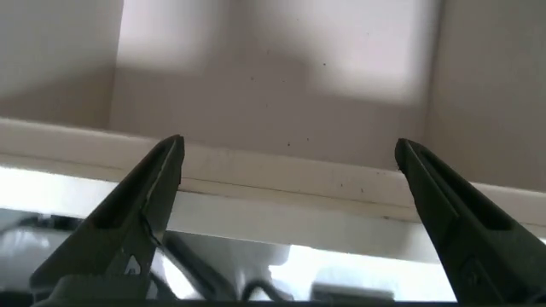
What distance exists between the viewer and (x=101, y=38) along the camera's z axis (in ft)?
0.876

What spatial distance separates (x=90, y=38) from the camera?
0.828 ft
